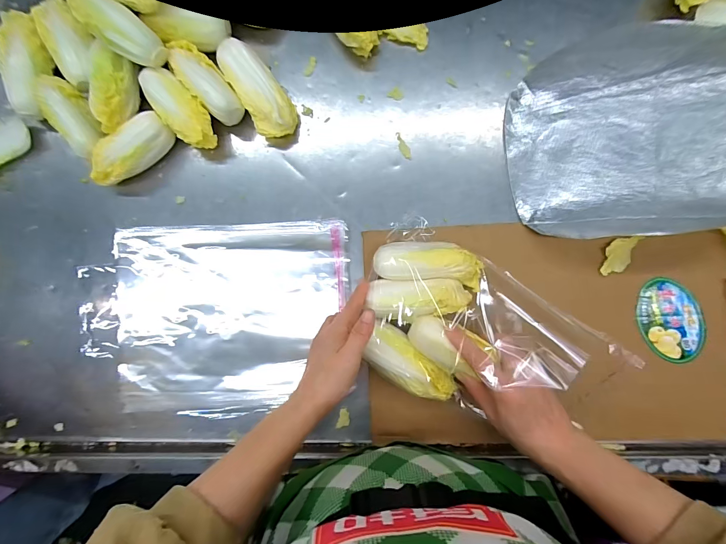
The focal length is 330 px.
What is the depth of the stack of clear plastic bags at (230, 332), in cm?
43.0
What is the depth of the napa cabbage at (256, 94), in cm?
42.2
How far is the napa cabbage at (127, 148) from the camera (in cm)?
42.0
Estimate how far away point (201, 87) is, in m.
0.388
